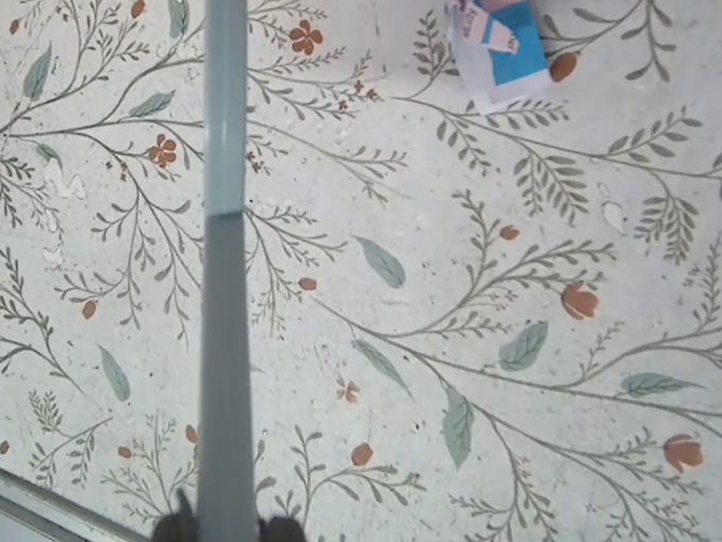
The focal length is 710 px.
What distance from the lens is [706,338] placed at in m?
0.272

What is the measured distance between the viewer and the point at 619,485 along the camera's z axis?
0.290 m

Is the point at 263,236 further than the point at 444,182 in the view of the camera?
Yes

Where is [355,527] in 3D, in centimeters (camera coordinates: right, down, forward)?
(-0.6, 10.1, 32.9)

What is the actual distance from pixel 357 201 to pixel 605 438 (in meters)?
0.121

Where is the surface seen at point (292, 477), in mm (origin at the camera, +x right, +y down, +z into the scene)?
(-33, 84, 335)

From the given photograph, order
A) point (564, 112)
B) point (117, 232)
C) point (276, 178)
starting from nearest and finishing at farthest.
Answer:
point (564, 112) < point (276, 178) < point (117, 232)

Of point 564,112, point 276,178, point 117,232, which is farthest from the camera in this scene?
point 117,232

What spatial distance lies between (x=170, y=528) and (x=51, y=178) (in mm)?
308

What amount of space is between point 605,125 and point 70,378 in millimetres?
282

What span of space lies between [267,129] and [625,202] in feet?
0.467

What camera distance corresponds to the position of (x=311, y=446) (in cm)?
32.9

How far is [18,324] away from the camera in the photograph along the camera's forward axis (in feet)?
1.235

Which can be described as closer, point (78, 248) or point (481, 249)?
point (481, 249)

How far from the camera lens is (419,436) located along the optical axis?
311 mm

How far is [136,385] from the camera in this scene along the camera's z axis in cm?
35.6

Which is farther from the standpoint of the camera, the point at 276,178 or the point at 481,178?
the point at 276,178

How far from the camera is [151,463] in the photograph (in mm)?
360

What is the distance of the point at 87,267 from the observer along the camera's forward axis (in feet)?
1.164

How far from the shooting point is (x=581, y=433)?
0.291 m

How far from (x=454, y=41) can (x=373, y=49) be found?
0.034m

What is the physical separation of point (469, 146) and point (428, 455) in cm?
11.9

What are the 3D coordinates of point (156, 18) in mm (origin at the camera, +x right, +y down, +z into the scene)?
(-97, -113, 316)
